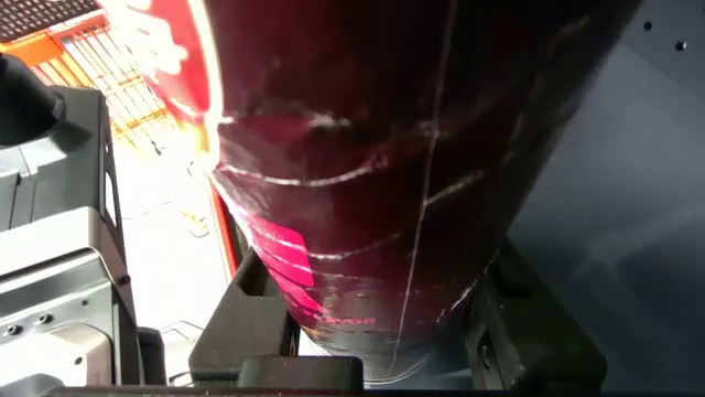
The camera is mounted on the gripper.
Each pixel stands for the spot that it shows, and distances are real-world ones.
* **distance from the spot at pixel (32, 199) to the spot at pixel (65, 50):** 39.3 centimeters
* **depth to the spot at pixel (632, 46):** 25.3 centimeters
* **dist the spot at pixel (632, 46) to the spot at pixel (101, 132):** 53.8 centimeters
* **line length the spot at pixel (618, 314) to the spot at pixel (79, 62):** 84.7 centimeters
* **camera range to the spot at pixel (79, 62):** 65.5 centimeters
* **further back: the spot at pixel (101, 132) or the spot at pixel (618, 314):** the spot at pixel (101, 132)
